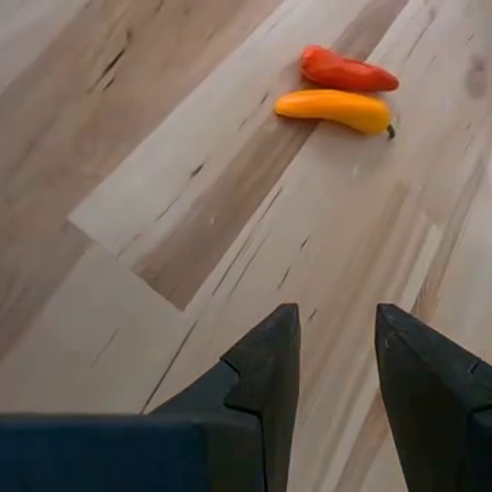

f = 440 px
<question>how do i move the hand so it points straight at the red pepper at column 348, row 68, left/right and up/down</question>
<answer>right by 0.9cm, then up by 6.4cm</answer>
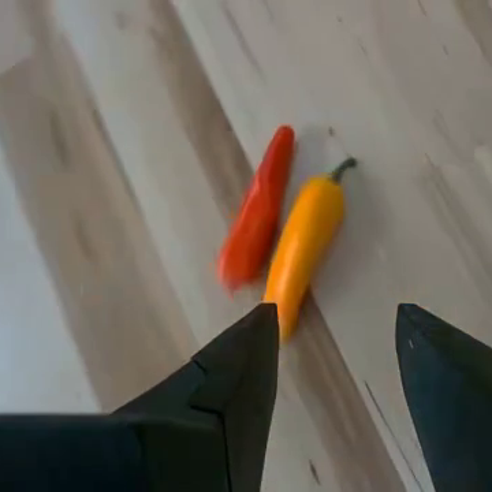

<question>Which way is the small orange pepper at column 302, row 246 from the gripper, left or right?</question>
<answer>left</answer>
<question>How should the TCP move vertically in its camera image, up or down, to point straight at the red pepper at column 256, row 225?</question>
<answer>up</answer>
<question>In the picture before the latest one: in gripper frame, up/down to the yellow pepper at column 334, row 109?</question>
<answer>up by 4.7cm</answer>
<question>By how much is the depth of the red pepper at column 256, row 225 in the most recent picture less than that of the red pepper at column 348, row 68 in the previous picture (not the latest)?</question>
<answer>4.0cm</answer>
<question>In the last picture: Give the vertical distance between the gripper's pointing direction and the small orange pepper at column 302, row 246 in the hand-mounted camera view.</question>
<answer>up by 0.7cm</answer>
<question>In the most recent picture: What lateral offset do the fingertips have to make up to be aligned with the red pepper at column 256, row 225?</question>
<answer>left by 2.6cm</answer>
